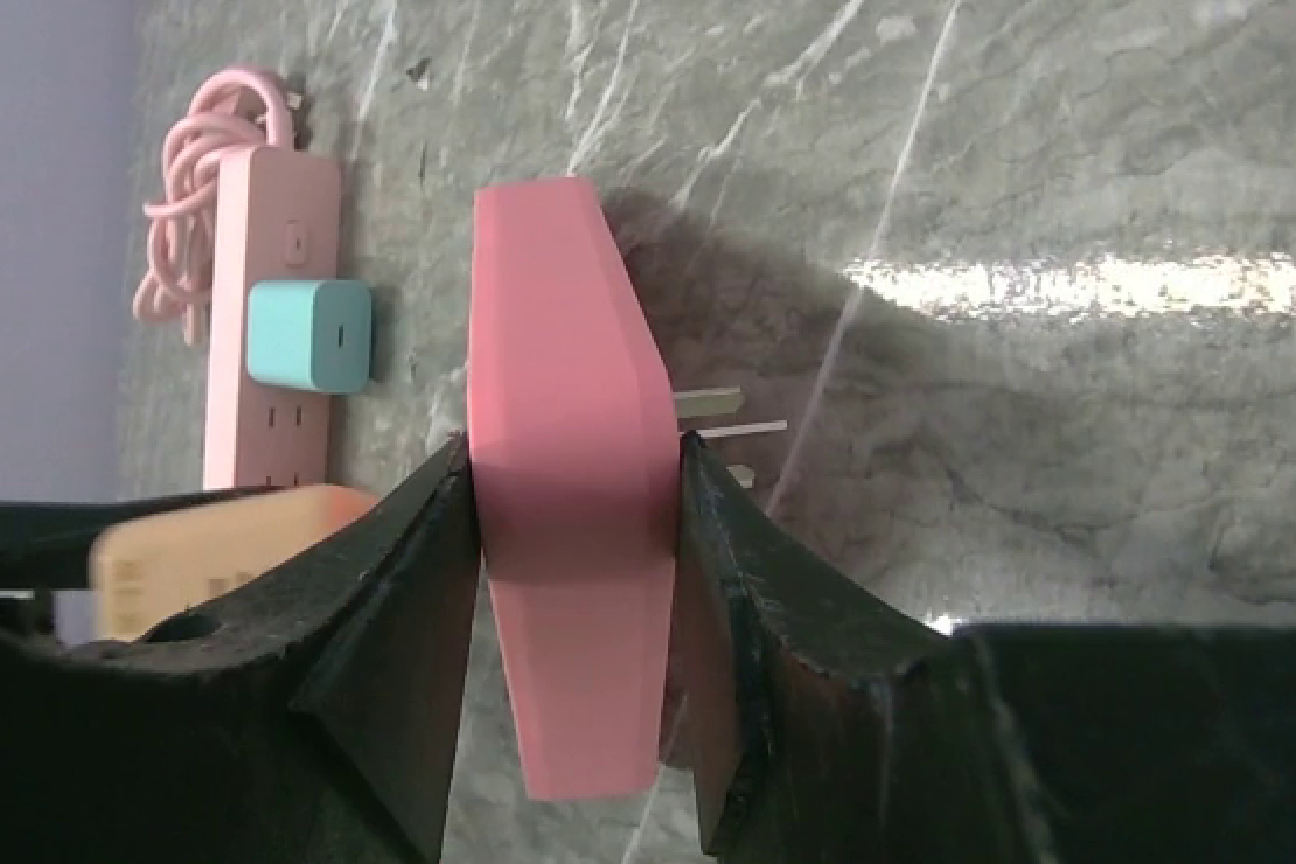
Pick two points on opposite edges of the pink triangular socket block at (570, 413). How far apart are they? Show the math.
Actual size ≈ 13.7 cm
Opposite edges: (545, 181), (613, 794)
Size in the image = √((613 − 545)² + (794 − 181)²) = 617 px
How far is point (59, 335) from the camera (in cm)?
74.8
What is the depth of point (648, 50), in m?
0.242
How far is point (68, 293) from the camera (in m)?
0.751
